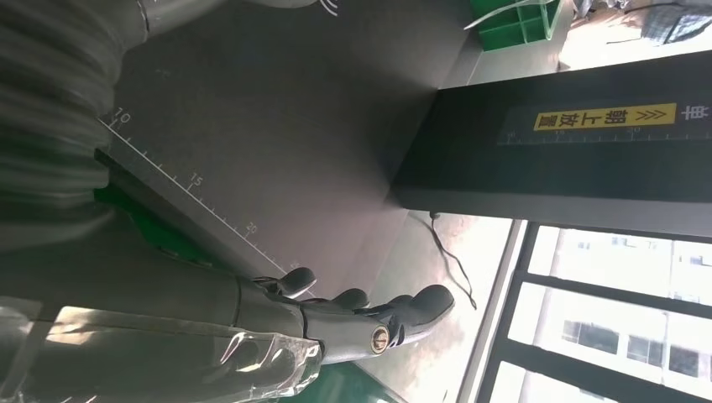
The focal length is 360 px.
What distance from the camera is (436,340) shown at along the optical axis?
0.54 meters

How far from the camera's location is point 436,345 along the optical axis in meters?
0.54
